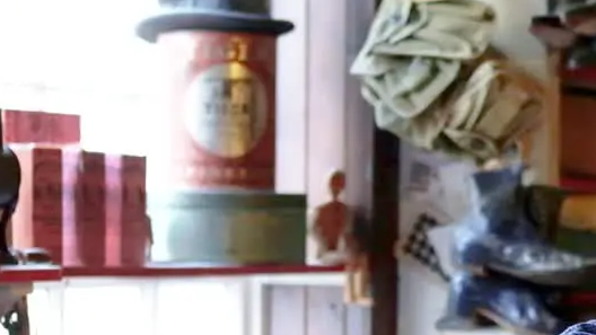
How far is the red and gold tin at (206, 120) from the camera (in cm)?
310.5
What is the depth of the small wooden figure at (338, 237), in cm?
337.7
